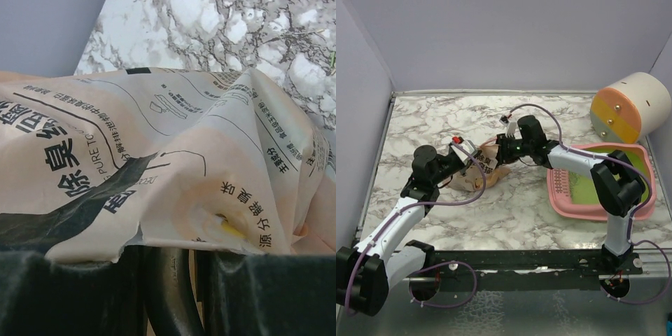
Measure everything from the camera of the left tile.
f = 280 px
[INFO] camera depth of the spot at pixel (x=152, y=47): 362 mm
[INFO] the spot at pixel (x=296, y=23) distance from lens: 218 mm
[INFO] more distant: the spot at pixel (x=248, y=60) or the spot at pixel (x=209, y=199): The spot at pixel (x=248, y=60)
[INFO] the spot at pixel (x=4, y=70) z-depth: 523 mm
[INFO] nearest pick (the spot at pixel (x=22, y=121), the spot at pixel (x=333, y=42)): The spot at pixel (x=22, y=121)
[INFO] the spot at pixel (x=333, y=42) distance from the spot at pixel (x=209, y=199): 183 mm
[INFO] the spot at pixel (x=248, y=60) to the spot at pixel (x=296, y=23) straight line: 49 mm
